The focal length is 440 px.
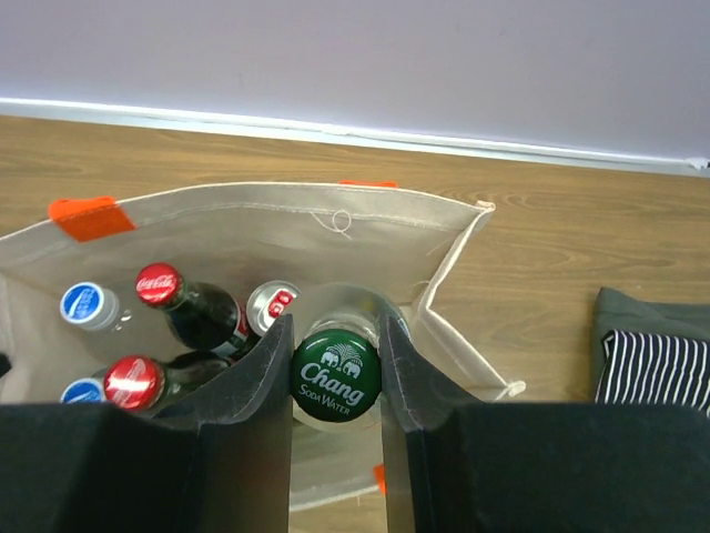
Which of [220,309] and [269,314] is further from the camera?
[269,314]

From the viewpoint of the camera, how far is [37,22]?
473mm

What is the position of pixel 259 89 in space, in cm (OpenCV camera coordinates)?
(-12.4, -22.5, 54.4)

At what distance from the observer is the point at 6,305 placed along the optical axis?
26.8 centimetres

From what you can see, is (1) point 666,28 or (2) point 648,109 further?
(2) point 648,109

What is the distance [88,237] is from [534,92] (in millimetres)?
485

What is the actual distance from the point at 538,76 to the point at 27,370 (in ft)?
1.78

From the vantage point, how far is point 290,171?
57.0 centimetres

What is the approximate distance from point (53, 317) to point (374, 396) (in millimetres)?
309

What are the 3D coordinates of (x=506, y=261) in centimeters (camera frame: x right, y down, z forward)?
(18.4, -0.9, 54.1)

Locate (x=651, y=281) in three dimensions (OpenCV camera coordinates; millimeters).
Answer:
(367, 16, 539)

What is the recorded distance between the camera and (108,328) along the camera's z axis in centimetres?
31.2

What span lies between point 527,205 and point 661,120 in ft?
0.63

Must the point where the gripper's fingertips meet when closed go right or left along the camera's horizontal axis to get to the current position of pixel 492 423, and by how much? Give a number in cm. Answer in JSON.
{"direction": "right", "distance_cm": 1.6}

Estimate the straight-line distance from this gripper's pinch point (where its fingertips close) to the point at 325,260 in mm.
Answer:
236

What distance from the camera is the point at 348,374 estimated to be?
0.307 feet

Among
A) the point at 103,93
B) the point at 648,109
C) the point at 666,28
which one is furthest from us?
the point at 103,93

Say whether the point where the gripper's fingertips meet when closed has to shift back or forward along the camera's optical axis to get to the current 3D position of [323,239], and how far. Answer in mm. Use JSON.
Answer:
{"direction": "forward", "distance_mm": 193}

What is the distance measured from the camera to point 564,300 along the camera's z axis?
1.729ft

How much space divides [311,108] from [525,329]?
0.39 meters

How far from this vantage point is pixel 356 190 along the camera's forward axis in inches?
11.21

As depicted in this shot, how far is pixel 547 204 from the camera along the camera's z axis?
22.37 inches

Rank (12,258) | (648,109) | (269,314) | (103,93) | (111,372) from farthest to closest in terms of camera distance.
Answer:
(103,93)
(648,109)
(269,314)
(12,258)
(111,372)

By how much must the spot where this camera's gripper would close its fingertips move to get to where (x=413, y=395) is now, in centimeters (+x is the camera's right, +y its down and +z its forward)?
(1.6, 0.4, -6.8)

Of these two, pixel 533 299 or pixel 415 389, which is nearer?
pixel 415 389

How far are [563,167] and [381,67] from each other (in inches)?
11.20

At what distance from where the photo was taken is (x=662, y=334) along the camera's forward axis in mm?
464
